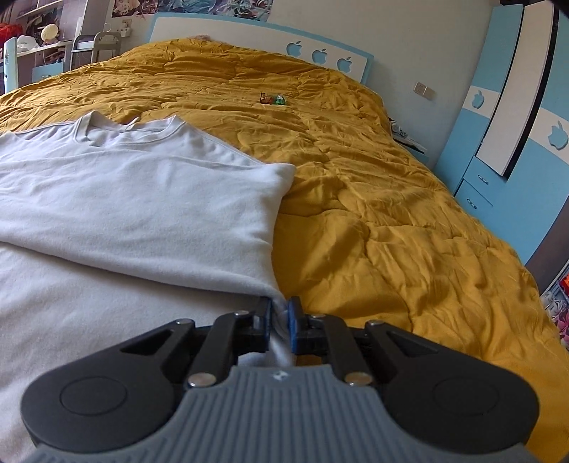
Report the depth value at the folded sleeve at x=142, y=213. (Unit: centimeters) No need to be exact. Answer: 17 cm.
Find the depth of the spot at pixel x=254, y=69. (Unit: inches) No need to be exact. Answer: 47 in.
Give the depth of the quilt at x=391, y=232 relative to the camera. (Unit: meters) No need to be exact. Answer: 0.26 m.
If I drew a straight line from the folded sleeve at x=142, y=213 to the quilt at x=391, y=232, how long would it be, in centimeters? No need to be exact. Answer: 23 cm.
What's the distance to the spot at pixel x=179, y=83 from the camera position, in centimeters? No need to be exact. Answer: 87 cm.
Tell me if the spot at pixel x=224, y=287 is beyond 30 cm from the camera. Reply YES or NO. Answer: NO.
